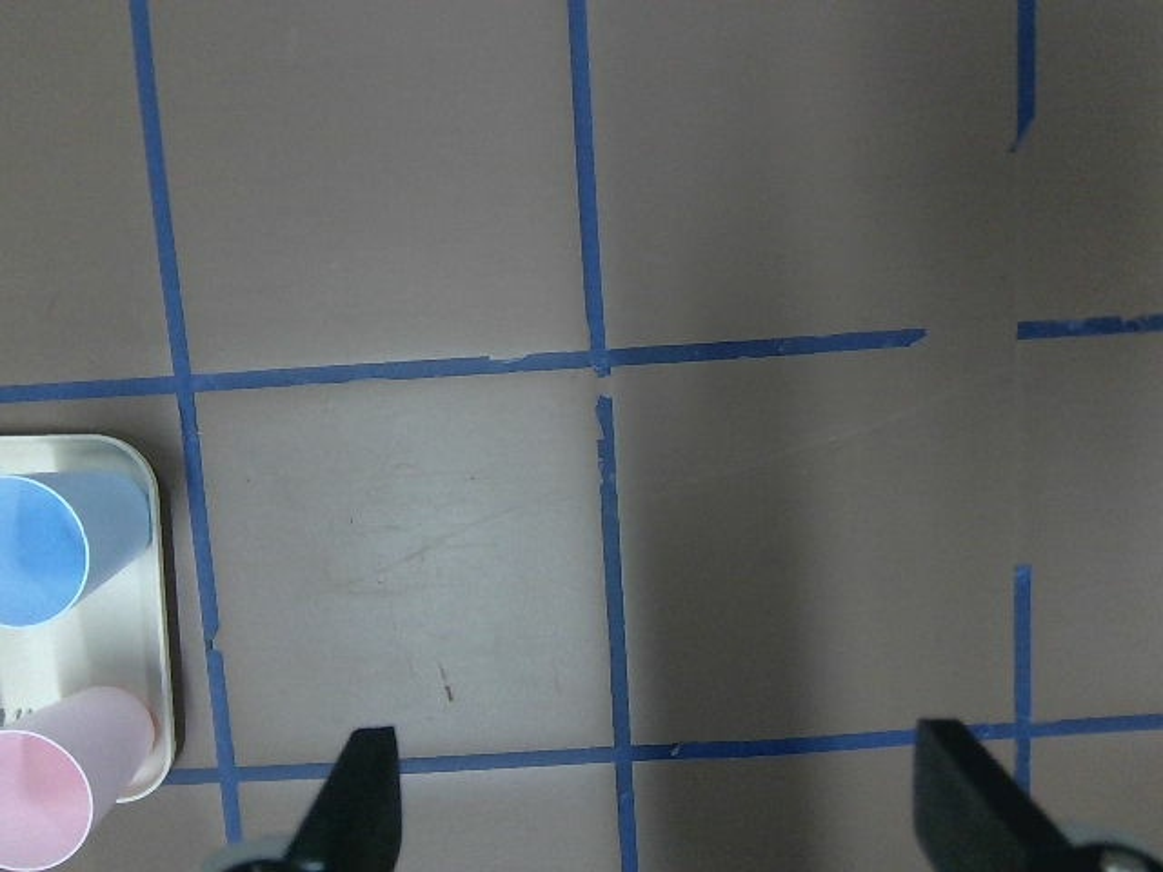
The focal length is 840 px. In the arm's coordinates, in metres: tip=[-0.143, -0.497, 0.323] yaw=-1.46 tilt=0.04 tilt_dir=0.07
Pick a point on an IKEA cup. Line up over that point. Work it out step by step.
IKEA cup: pixel (46, 544)
Spot straight below the gripper: (612, 494)
Gap right in the picture ≈ -0.315 m
Gap up in the picture ≈ -0.017 m
Picture right, in the arm's axes = (cos(yaw), sin(yaw)) = (cos(-1.46), sin(-1.46)) = (0.111, -0.994)
Picture up, in the arm's axes = (-sin(yaw), cos(yaw)) = (0.994, 0.111)
Move = gap right × picture right + gap up × picture up = -0.315 × (0.111, -0.994) + (-0.017) × (0.994, 0.111) = (-0.052, 0.311) m
Goal = tip + move = (-0.143, -0.497) + (-0.052, 0.311) = (-0.195, -0.186) m
Length of the move = √((-0.052)² + 0.311²) = 0.315 m
Lined up before the move (within 0.02 m)? 0.315 ≥ 0.02, so no
